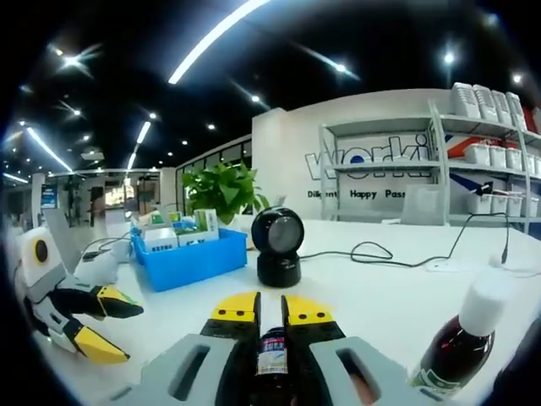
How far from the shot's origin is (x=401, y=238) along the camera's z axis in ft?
1.786

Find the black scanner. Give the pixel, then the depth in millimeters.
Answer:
[279, 244], 291 millimeters

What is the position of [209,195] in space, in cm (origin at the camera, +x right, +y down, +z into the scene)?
(-23.6, -4.5, 58.1)

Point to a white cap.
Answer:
[485, 304]

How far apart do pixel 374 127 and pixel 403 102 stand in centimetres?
78.7

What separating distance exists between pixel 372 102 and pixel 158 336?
3122 mm

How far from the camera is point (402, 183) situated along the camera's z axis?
1992 mm

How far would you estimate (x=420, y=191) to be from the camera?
4.348 ft

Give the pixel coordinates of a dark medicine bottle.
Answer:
(272, 355)

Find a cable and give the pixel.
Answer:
[380,254]

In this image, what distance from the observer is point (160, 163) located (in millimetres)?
5654

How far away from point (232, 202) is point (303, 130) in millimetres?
2687

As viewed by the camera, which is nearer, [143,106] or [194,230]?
[194,230]

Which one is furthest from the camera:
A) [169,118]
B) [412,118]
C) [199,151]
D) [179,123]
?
[199,151]

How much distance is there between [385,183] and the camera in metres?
2.146

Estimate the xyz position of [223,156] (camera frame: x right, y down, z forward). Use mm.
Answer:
(-1537, -1471, 4738)

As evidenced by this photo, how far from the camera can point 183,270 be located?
0.275 metres

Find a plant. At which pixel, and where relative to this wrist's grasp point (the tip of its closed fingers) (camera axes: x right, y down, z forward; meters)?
(221, 188), offset (-0.203, -0.126, 0.461)

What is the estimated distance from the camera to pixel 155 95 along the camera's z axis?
86.52 inches

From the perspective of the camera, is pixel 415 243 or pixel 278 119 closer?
pixel 415 243

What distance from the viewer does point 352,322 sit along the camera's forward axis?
0.582 feet

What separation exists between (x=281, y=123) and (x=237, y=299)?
3227 millimetres
